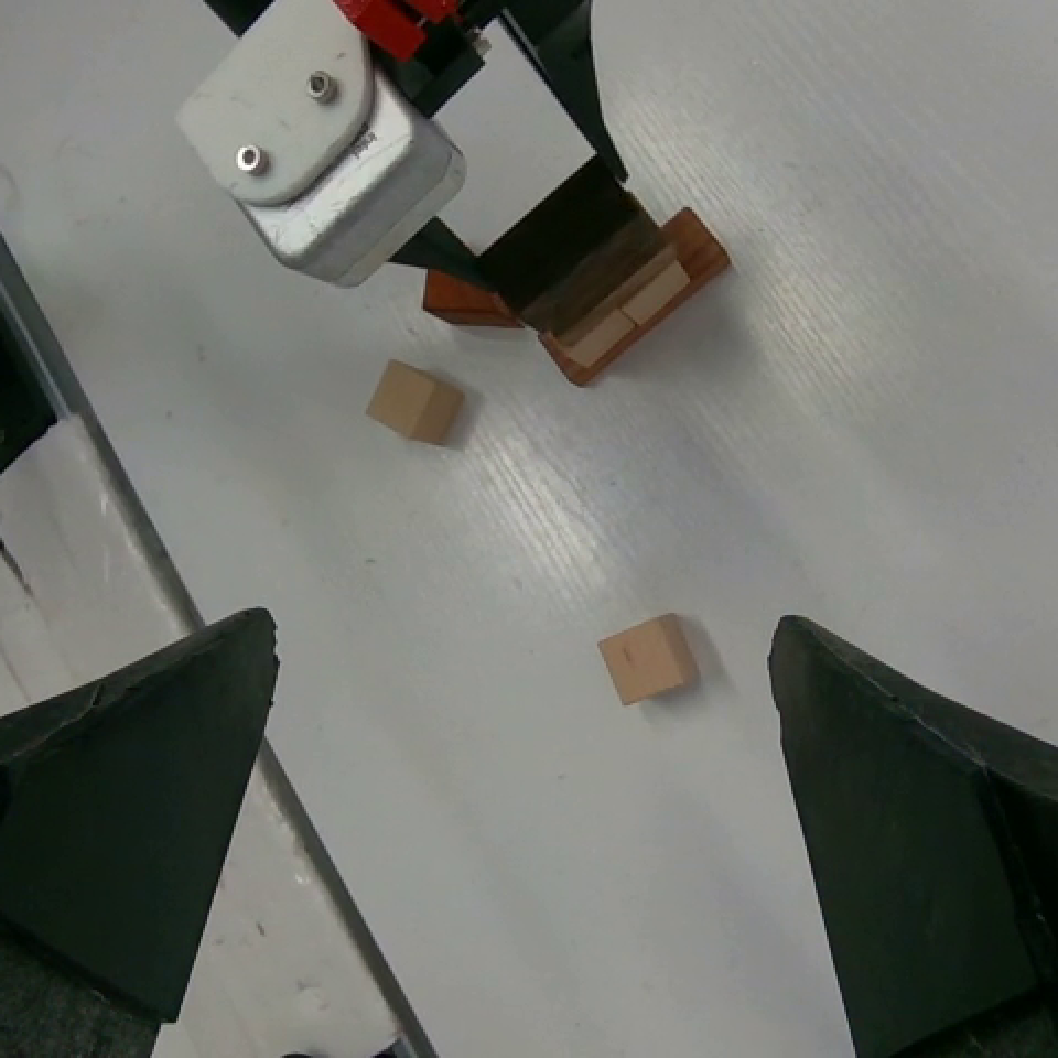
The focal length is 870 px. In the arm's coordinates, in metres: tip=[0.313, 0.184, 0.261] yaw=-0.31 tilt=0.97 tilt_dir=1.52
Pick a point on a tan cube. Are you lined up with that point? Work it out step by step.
Tan cube: pixel (413, 402)
Where the gripper would land, going straight down: (744, 592)
Offset right in the picture ≈ -0.148 m
Offset up in the picture ≈ 0.089 m
Picture right, in the arm's axes = (cos(yaw), sin(yaw)) = (cos(-0.31), sin(-0.31)) = (0.952, -0.305)
Picture up, in the arm's axes = (-sin(yaw), cos(yaw)) = (0.305, 0.952)
Move = offset right × picture right + offset up × picture up = -0.148 × (0.952, -0.305) + 0.089 × (0.305, 0.952) = (-0.114, 0.130) m
Goal = tip + move = (0.313, 0.184) + (-0.114, 0.130) = (0.199, 0.314) m
Length of the move = √((-0.114)² + 0.130²) = 0.173 m
Lined up (within 0.02 m)? 0.173 ≥ 0.02, so no
